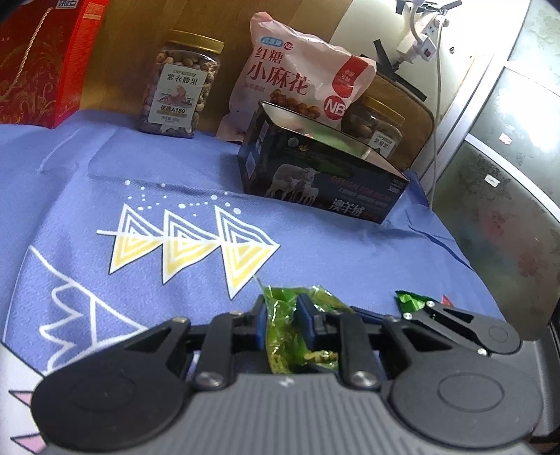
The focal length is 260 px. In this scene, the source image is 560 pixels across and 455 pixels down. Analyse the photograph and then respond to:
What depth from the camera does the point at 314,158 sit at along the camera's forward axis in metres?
0.27

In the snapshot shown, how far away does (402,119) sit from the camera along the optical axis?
432 mm

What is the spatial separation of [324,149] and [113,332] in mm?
248

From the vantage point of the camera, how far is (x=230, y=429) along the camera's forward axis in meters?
0.04

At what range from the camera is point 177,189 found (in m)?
0.22

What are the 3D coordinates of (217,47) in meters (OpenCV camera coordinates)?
(-0.098, -0.275, 0.287)

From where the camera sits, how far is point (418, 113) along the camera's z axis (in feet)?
1.76

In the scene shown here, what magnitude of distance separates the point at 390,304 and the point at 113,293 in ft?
0.77

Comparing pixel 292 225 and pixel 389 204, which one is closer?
pixel 292 225

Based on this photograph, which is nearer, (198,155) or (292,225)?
(292,225)

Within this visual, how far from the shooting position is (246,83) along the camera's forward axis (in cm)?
35.9

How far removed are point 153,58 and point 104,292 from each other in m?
0.39

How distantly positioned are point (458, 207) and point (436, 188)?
0.291ft

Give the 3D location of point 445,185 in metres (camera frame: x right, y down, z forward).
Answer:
(0.430, -0.151, 0.604)

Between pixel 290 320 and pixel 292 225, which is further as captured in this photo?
pixel 292 225

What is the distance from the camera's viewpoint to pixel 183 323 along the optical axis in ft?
0.30

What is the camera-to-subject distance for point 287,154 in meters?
0.26
